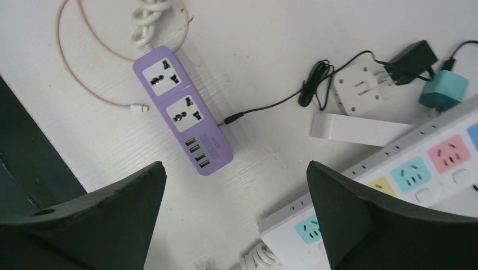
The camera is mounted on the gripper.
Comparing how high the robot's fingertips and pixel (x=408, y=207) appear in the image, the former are higher.
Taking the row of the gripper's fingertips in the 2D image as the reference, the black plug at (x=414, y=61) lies above it.
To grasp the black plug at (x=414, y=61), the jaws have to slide right.
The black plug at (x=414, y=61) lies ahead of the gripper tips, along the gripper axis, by 7.3 in.
